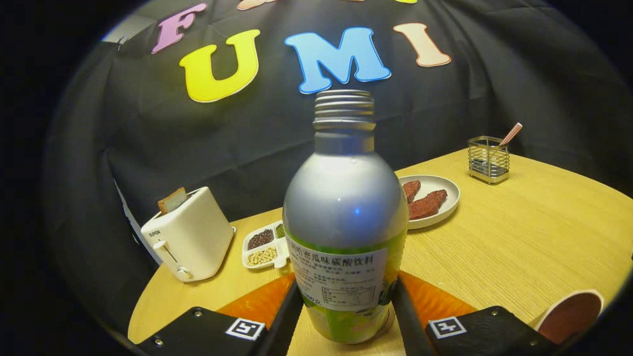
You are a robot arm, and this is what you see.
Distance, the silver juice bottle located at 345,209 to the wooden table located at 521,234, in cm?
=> 33.9
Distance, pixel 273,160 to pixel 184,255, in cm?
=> 43.5
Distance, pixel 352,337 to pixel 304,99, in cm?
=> 68.6
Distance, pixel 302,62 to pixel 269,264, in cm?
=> 68.2
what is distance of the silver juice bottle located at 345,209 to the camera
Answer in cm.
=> 7.8
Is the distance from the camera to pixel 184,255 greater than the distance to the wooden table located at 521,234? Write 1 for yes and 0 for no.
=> 1
